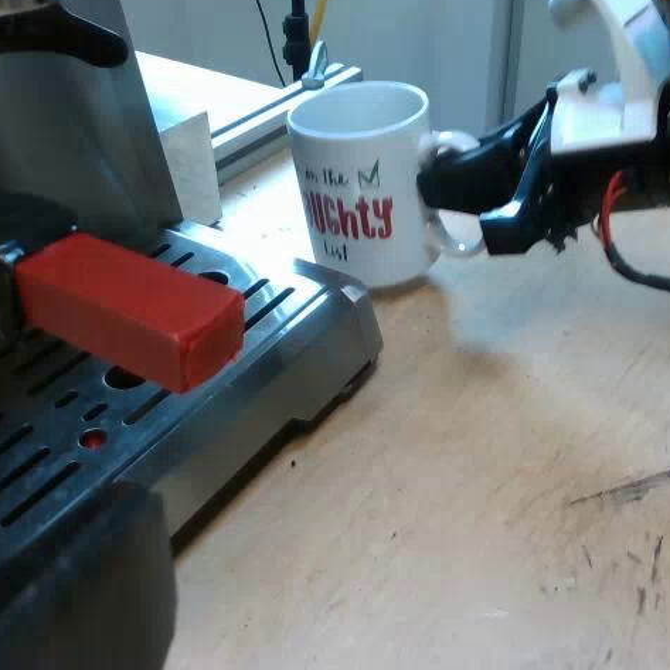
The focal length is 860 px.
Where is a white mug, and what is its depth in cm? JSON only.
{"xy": [361, 182], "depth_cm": 46.1}
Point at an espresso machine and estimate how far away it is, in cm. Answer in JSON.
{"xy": [64, 118], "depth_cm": 38.9}
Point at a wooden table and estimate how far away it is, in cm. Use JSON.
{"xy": [560, 458], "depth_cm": 41.8}
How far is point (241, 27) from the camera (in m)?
1.609
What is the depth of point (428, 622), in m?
0.342
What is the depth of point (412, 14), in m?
1.509
